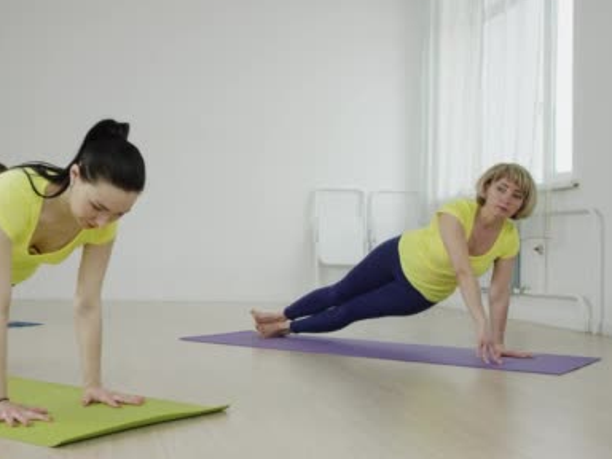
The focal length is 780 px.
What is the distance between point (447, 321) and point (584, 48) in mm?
1720

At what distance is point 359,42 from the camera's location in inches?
257

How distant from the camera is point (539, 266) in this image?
15.2ft

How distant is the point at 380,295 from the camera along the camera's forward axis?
3.14m

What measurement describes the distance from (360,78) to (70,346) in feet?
13.4

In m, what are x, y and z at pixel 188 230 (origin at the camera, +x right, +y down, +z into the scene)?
(-0.94, 0.01, 6.21)

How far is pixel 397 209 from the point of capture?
644 cm

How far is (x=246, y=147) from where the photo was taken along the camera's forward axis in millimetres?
6354

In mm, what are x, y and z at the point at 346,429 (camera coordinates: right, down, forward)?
(87, 432, 1705)

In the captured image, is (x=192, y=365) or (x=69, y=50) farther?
(x=69, y=50)

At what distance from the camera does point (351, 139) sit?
6507mm

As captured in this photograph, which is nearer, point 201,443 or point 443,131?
point 201,443

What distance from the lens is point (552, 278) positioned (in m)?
4.53

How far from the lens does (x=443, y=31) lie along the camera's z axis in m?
5.91

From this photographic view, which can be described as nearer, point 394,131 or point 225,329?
point 225,329

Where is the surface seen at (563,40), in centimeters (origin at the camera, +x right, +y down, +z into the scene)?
(147, -109, 460)

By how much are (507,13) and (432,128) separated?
1263 mm

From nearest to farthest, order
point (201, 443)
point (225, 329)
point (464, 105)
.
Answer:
point (201, 443)
point (225, 329)
point (464, 105)

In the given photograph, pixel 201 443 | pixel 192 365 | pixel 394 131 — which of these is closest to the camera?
pixel 201 443

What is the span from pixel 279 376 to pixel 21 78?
444 centimetres

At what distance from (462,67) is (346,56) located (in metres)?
1.22

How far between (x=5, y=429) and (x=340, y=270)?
4.89 metres

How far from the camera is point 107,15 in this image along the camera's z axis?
241 inches
